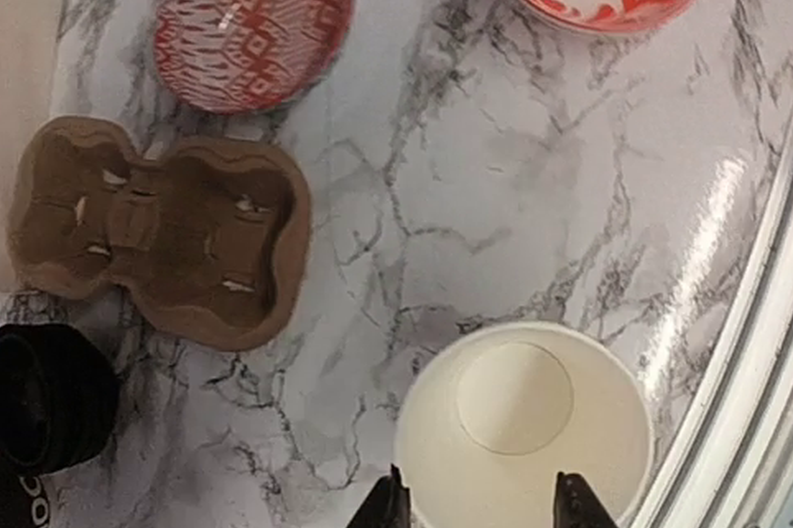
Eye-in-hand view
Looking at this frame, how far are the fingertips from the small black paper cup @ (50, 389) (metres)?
0.265 m.
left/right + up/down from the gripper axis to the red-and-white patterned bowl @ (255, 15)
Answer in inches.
5.3 in left; 2.7 in up.
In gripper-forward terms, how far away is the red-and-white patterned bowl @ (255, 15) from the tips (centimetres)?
26.5 cm.
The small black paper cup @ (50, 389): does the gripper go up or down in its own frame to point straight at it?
Down.
